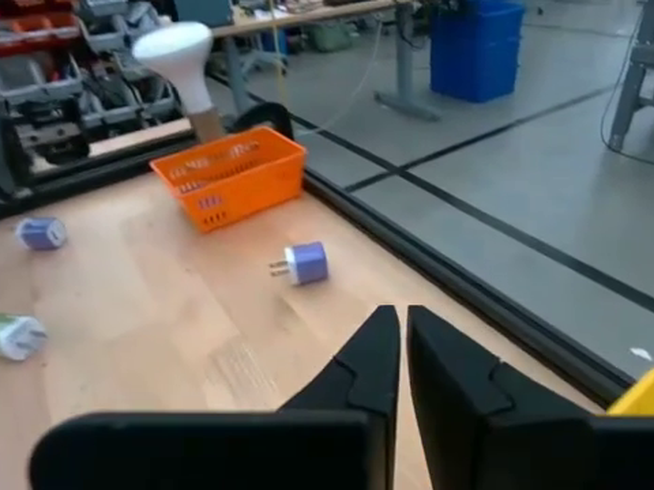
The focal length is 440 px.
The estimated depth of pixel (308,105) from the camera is eleven feet.
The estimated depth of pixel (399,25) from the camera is nine feet.
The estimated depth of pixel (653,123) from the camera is eight feet.
